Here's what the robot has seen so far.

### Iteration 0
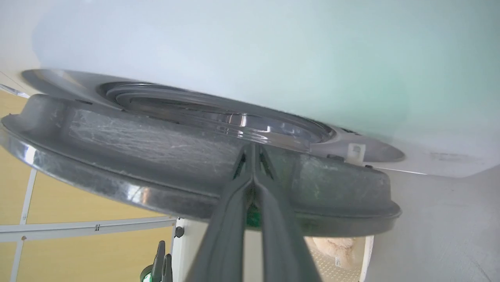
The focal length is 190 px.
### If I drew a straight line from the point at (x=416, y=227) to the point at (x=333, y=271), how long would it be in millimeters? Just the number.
244


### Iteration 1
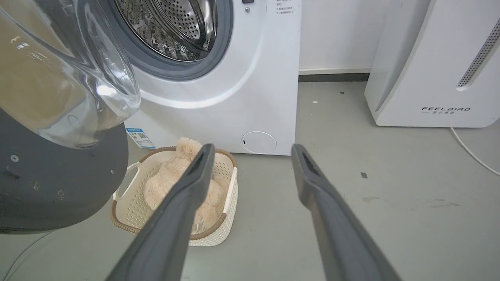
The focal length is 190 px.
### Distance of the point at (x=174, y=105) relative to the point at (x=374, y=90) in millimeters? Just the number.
713

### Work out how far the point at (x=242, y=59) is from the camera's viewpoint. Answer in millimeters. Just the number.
443

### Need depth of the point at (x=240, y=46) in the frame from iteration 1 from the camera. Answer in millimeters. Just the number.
422


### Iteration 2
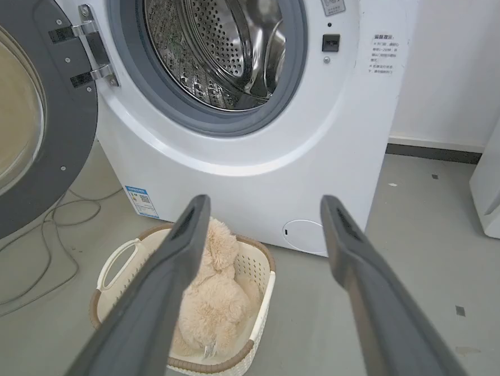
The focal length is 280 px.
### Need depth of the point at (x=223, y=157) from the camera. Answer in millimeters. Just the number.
564

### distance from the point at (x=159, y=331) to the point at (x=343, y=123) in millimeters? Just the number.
403

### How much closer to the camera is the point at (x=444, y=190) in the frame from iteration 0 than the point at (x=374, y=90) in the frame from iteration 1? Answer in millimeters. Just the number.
264

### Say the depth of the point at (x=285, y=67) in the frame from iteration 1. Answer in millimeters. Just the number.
420

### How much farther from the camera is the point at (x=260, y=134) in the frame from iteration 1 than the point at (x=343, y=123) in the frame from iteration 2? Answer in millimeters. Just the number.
178

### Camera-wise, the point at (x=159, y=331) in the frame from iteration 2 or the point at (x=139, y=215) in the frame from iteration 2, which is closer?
point at (x=159, y=331) in the frame from iteration 2

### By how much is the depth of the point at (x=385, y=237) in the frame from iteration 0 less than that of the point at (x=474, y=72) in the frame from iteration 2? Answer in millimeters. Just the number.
191

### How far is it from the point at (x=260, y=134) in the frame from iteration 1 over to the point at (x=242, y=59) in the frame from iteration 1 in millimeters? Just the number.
230

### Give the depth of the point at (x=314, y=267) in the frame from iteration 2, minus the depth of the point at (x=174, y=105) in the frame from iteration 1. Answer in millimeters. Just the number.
86

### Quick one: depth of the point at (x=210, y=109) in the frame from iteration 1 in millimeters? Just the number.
545

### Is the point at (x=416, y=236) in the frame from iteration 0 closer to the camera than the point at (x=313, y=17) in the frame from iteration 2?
no

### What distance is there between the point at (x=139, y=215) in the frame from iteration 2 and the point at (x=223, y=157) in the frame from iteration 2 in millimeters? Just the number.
429

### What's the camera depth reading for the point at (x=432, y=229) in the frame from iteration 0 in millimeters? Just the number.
452

